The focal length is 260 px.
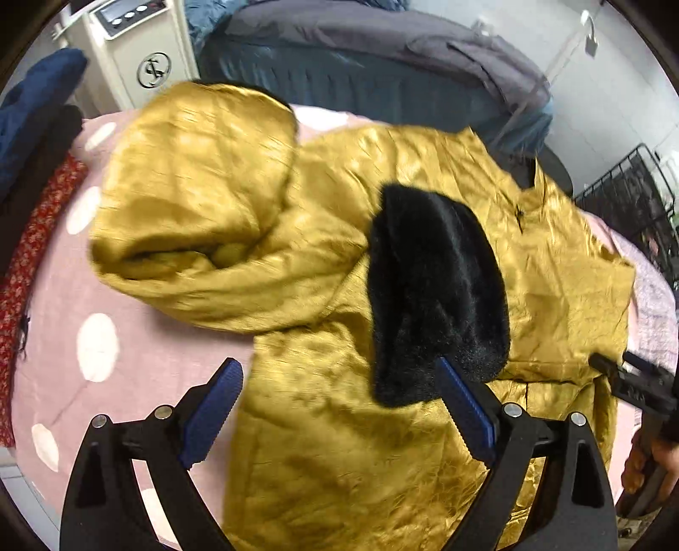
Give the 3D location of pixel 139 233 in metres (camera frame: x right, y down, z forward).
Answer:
(-0.107, -0.028, 0.107)

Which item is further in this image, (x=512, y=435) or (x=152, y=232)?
(x=152, y=232)

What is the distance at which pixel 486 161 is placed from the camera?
0.252 meters

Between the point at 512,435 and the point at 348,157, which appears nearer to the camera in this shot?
the point at 512,435

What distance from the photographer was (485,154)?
25.8 cm

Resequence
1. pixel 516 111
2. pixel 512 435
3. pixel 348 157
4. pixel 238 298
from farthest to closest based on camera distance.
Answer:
pixel 516 111, pixel 348 157, pixel 238 298, pixel 512 435

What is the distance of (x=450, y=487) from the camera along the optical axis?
138mm

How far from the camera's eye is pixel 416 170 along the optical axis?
0.739 ft

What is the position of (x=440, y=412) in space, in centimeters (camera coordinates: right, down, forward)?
(7.4, 9.1, 16.0)

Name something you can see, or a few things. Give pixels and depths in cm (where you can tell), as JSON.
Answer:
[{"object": "gold jacket", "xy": [340, 445], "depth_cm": 14.6}, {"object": "black wire rack", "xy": [628, 204]}, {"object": "white appliance", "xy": [136, 47]}]

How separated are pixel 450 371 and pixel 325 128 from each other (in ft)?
0.970

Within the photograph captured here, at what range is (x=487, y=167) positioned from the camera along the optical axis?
0.810 feet

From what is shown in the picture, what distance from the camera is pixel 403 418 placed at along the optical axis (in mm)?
157

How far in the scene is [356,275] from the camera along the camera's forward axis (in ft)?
0.568

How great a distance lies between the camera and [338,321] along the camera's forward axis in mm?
167

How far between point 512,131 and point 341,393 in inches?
28.85

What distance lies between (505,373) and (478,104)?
62.7 centimetres

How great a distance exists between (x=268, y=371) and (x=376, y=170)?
0.186 m
